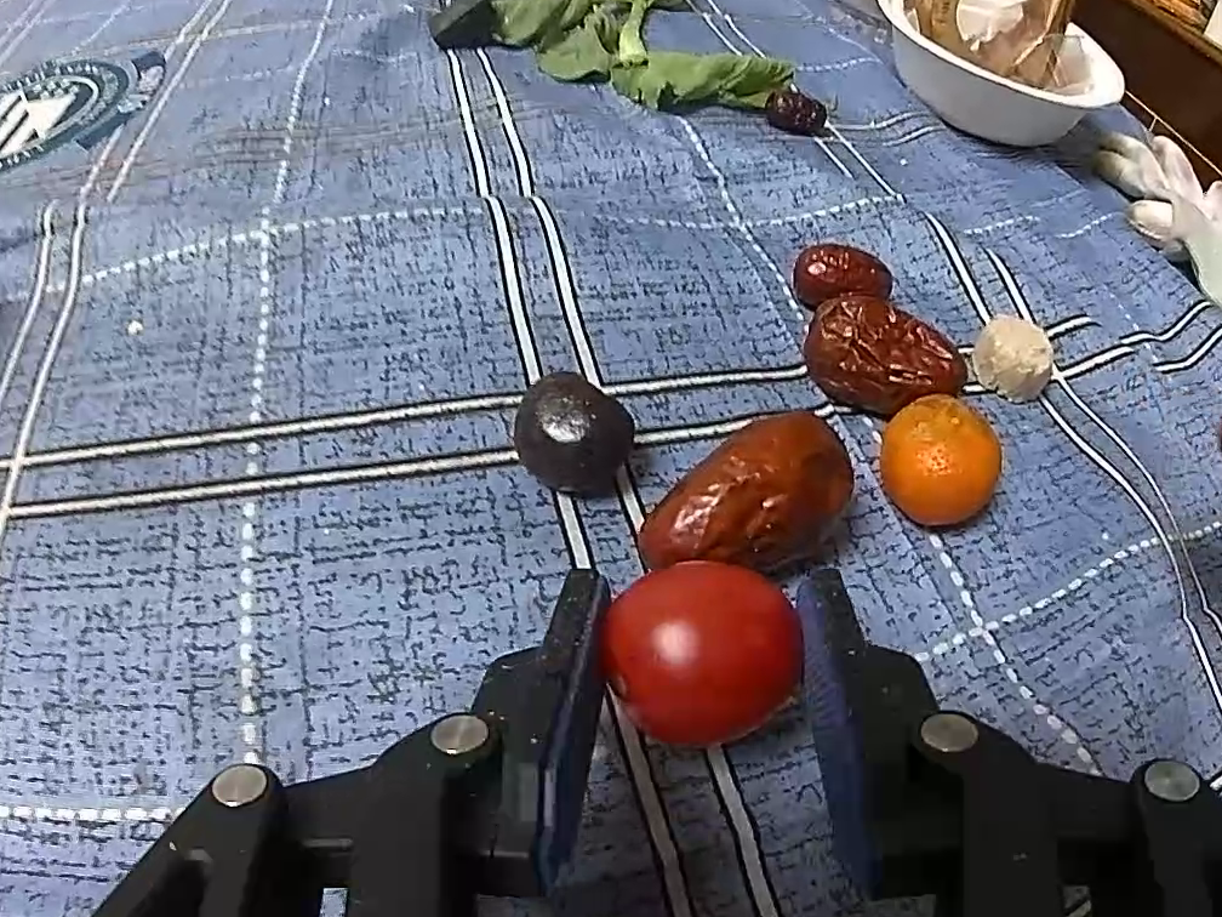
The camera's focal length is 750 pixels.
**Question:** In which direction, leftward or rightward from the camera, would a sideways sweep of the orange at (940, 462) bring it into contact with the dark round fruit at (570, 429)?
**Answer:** leftward

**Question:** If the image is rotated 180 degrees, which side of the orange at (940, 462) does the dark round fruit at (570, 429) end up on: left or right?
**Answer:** right

